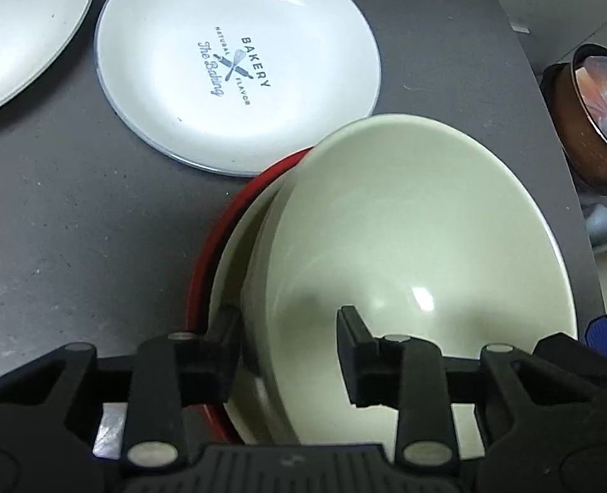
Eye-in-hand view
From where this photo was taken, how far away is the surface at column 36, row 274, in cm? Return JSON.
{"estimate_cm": 22.2}
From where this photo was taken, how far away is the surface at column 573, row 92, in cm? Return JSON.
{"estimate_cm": 59.3}
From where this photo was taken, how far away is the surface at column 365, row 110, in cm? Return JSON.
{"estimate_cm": 27.0}
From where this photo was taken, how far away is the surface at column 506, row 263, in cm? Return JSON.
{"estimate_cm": 19.3}
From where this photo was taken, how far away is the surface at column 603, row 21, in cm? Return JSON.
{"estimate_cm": 71.3}
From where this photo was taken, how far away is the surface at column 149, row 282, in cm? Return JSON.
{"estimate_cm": 24.0}
